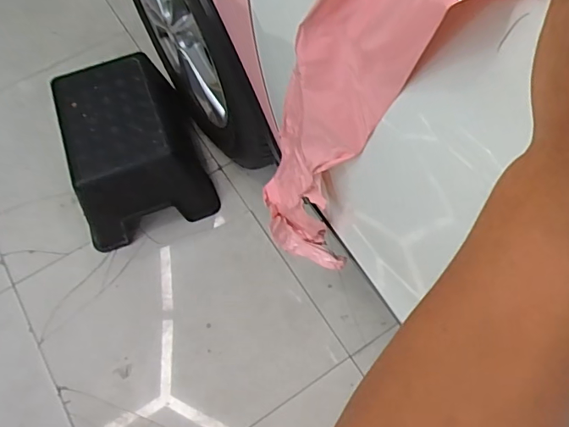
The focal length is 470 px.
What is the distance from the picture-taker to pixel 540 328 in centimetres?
17.6

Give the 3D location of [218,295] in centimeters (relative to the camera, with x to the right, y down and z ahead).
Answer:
(-15.9, 19.5, 112.2)

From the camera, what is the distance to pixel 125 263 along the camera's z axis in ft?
3.736

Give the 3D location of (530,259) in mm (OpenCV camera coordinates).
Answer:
(98, 18, 186)

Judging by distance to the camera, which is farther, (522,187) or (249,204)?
(249,204)

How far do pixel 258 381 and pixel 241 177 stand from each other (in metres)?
0.501

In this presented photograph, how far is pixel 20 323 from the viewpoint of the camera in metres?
0.985

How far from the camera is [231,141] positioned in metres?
1.056

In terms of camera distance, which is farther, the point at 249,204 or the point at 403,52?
the point at 249,204

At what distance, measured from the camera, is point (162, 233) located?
1128mm

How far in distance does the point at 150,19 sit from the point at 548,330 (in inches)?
45.79

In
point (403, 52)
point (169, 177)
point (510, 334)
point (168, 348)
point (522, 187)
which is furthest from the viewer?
point (168, 348)

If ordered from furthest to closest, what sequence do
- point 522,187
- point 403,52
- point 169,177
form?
point 169,177, point 403,52, point 522,187

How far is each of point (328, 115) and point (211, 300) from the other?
0.763m

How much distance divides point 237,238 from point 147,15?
58.0 centimetres

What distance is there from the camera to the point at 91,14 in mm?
1477

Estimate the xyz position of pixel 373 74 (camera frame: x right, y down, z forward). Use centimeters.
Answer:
(7.1, -11.1, 37.5)

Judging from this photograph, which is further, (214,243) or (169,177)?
(214,243)

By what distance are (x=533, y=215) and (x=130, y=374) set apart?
1051mm

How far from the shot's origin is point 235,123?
0.947 metres

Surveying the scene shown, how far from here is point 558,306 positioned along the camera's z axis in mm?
179

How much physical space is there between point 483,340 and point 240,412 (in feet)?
3.201

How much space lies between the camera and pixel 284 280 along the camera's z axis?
45.82 inches
